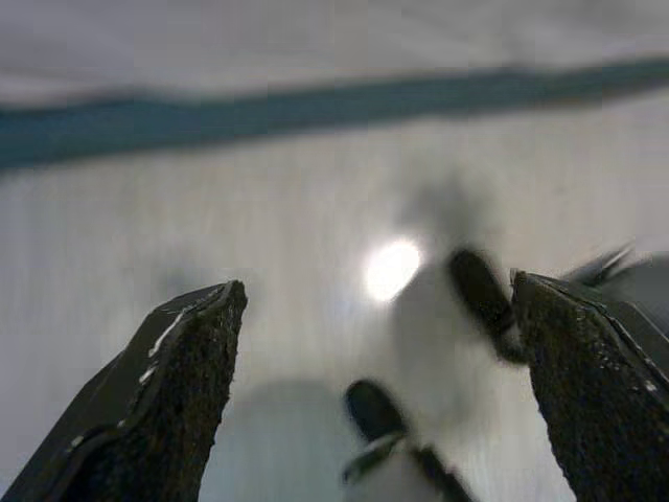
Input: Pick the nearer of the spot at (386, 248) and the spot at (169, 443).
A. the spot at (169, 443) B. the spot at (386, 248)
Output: A. the spot at (169, 443)
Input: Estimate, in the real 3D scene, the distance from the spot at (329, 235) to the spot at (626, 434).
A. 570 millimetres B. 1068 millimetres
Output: A. 570 millimetres
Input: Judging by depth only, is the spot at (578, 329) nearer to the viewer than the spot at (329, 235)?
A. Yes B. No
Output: A. Yes
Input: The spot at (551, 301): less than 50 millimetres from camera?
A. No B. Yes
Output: A. No
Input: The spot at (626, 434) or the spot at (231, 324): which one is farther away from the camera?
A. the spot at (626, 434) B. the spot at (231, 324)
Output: B. the spot at (231, 324)
